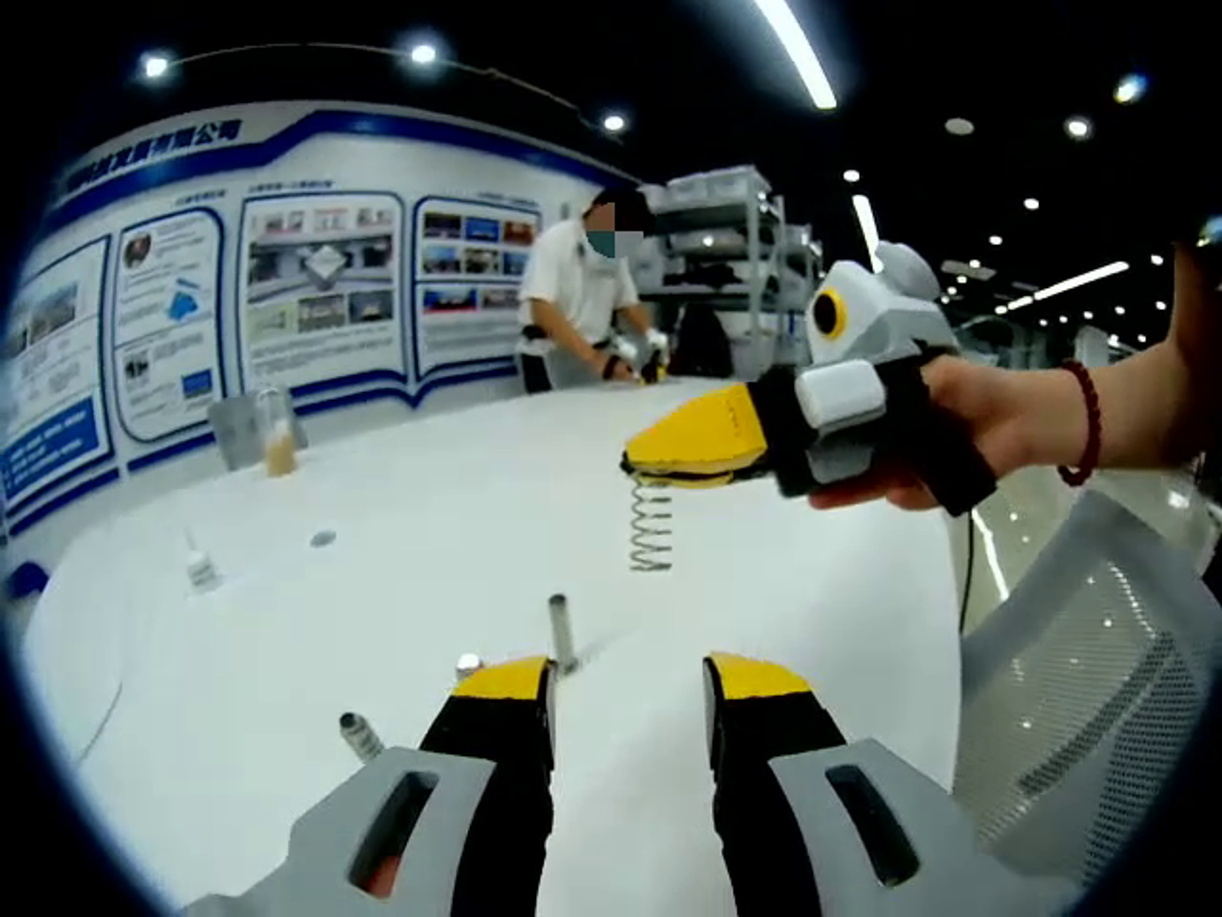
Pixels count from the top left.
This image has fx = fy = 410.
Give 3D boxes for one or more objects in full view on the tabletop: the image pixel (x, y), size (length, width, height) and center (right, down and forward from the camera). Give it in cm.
metal cylinder: [560, 618], [1.2, 0.5, 5.7], [-3.0, 11.1, 23.0] cm

